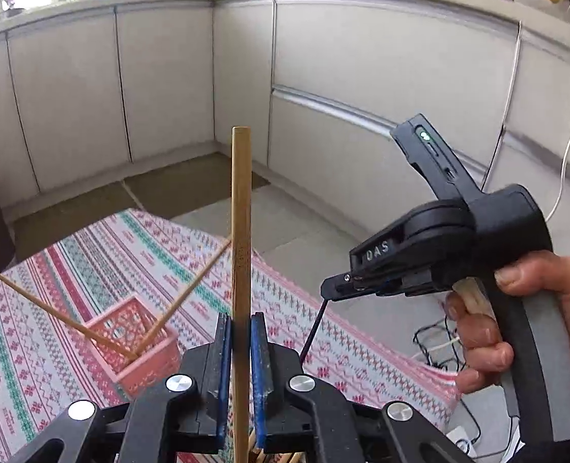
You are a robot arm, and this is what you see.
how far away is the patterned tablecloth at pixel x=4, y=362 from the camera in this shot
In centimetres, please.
Around 26.5 centimetres.
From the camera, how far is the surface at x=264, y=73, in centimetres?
I'd say 96.2 centimetres.
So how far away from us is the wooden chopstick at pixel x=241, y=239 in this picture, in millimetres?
Depth: 113 millimetres.
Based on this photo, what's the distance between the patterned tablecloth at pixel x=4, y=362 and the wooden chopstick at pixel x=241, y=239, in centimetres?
That's roughly 42.2 centimetres.
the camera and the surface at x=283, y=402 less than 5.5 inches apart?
Yes
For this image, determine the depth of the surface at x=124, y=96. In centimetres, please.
About 97.2 centimetres.
